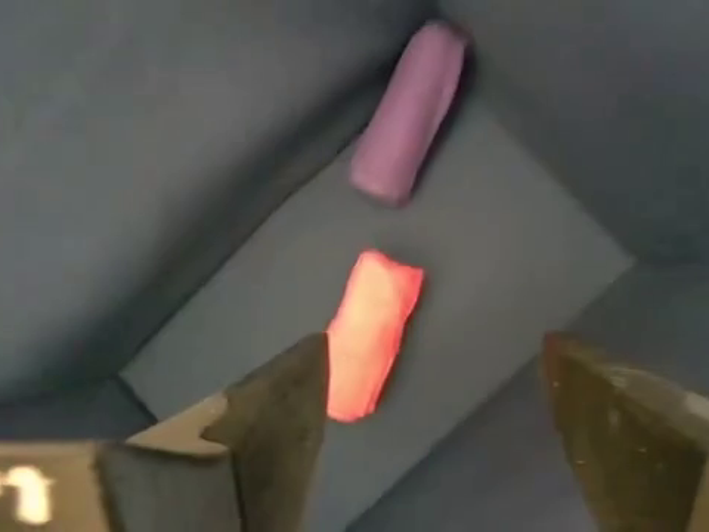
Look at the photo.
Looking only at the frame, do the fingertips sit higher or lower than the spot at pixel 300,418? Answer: higher
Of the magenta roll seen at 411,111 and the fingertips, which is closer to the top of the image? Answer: the magenta roll seen at 411,111
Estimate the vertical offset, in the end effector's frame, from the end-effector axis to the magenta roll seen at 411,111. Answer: up: 47 millimetres
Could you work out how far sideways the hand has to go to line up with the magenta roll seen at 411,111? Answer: left: 2 millimetres
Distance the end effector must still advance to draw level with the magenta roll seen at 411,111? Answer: 212 millimetres
